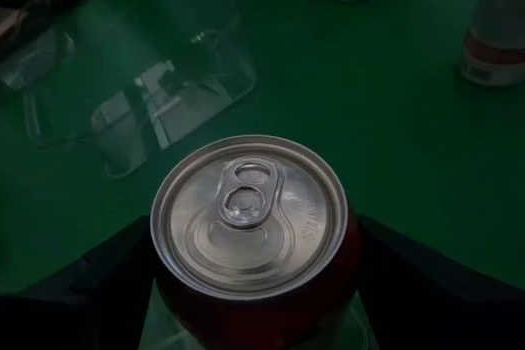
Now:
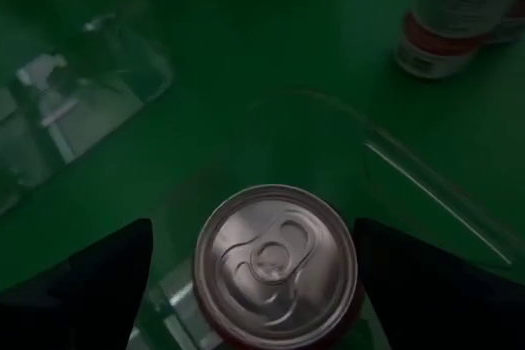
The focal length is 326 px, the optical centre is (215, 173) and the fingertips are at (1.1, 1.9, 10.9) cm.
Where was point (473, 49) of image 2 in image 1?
out of view
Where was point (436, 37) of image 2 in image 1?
[492, 49]
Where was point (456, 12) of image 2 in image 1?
[513, 25]
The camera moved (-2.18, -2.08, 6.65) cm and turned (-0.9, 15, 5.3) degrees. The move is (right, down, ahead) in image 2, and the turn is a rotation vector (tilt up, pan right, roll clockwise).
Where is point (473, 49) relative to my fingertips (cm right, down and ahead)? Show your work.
Match in image 1: out of view, so can't triangulate
Depth by eye ~ 22.6 cm
Right of the camera ~ 18.2 cm
Down from the camera ~ -8.7 cm
Offset = (right, down, depth) - fingertips = (18.2, -8.7, 22.6) - (1.1, 1.9, 10.9) = (17.1, -10.6, 11.7) cm
Between the fingers? no
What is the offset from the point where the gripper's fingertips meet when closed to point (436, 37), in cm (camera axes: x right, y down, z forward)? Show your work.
Match in image 1: (492, 49)
Lens distortion: small
Corrected for the turn = (492, 49) rotated by (0.9, -15, -5.3) degrees = (360, 45)
Parallax in x = 360 - 436 = -76 px
Pixels from centre = 360 - 215 = 145 px
Depth = (focal length * move right - pixels from centre * move ahead) / parallax = (326 * (-2.18) - 145 * 6.65) / (-76) = (-710.68 - 964.25) / (-76) = -1674.93 / (-76) = 22.0 cm
Right of the camera ~ 15.1 cm
Down from the camera ~ -9.4 cm
Offset = (right, down, depth) - fingertips = (15.1, -9.4, 22.0) - (1.1, 1.9, 10.9) = (14.0, -11.3, 11.1) cm
Between the fingers? no
